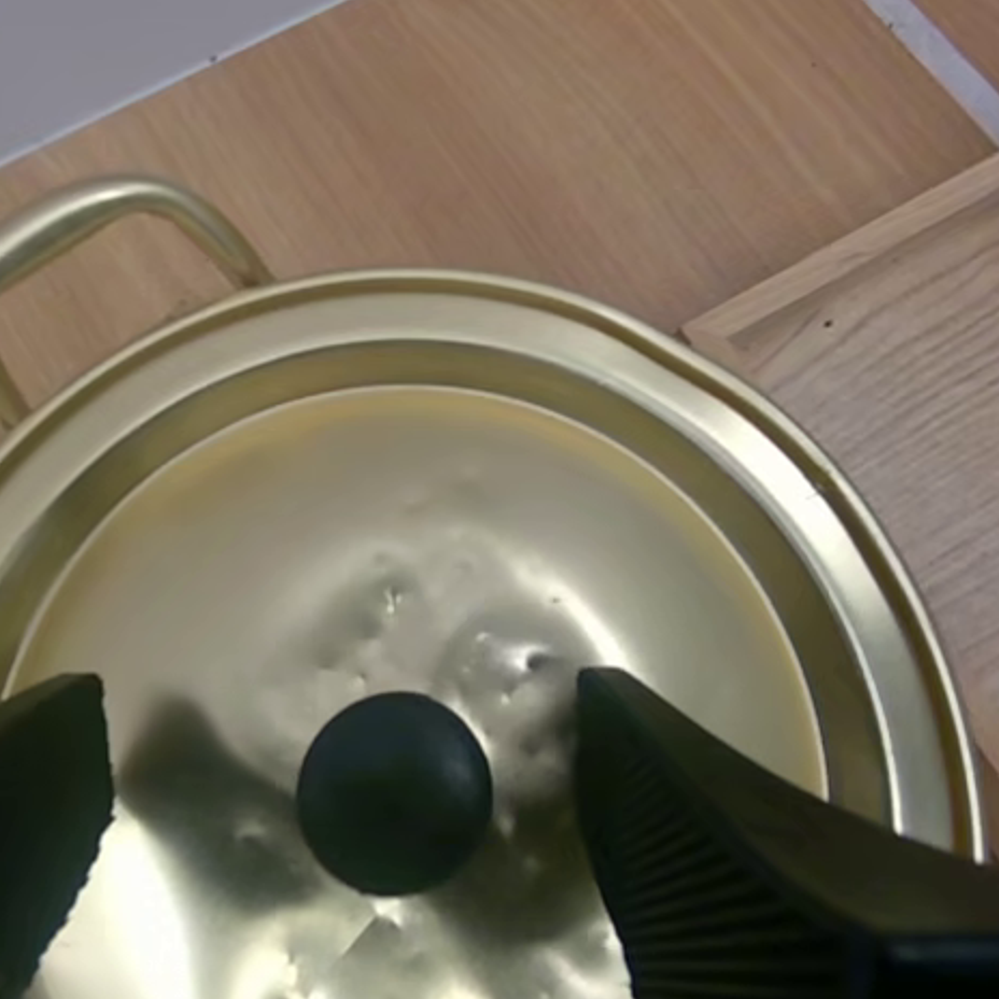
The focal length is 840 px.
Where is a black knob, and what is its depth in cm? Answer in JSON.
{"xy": [397, 791], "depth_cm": 10.9}
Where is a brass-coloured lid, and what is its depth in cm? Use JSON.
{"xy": [375, 524], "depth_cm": 13.9}
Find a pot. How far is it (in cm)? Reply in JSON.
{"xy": [847, 608], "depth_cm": 13.1}
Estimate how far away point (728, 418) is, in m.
0.14
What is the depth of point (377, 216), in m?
0.24
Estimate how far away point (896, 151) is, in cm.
23.9
